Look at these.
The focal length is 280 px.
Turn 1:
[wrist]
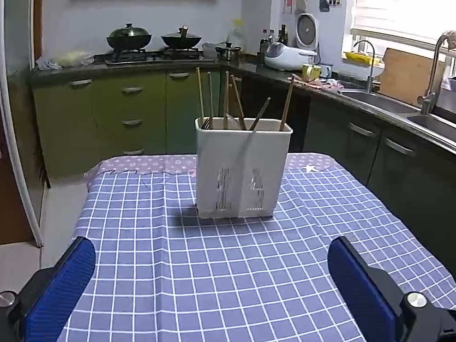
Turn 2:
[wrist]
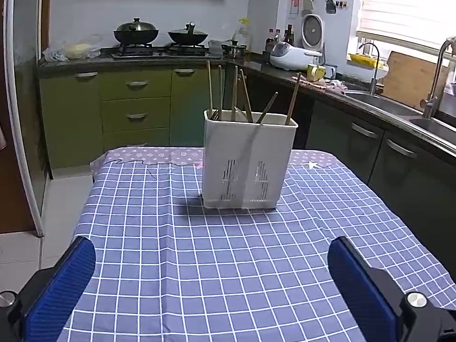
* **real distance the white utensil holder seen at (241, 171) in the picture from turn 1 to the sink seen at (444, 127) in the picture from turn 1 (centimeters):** 106
